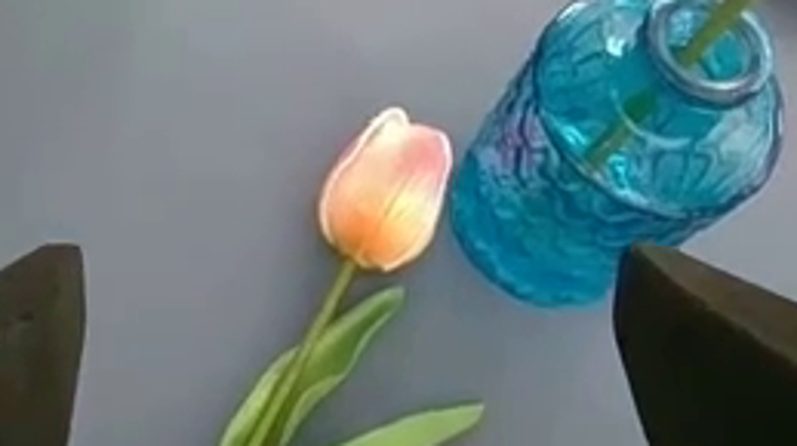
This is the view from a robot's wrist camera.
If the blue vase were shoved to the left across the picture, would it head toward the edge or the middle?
the middle

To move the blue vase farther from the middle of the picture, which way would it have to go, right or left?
right

